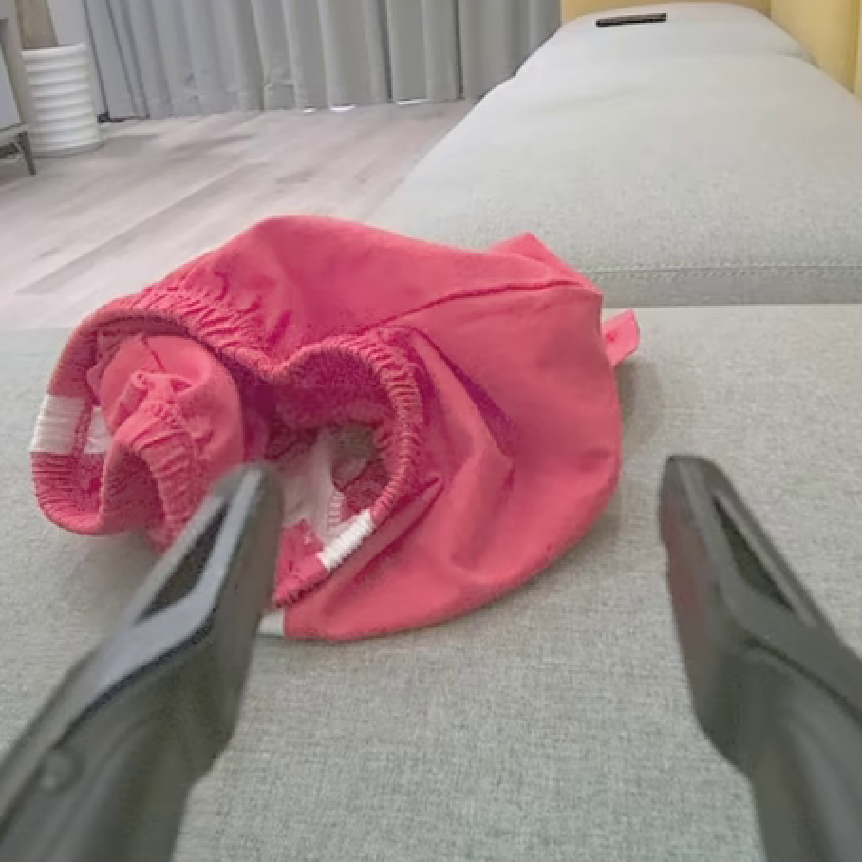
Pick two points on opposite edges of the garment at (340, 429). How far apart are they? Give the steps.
Actual size ≈ 18.6 cm
Edges: (44, 404), (617, 454)
Size in pixels = √((617 - 44)² + (454 - 404)²) = 575 px
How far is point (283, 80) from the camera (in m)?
4.002
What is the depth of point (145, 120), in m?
4.164
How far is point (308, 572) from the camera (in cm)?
26.5
